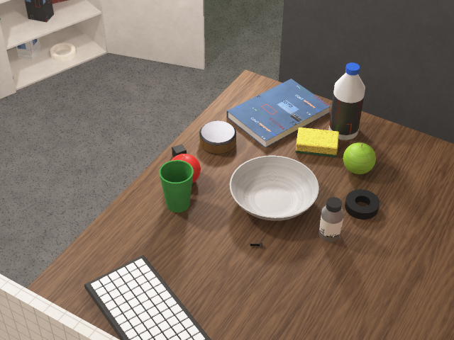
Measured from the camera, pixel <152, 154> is 2.80 m away.
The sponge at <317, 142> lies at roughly 1.71 m from the camera.
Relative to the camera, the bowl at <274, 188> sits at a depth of 1.63 m.
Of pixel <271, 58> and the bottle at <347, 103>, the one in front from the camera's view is the bottle at <347, 103>.
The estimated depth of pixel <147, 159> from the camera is 2.78 m.
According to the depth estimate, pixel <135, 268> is 1.45 m from the camera.
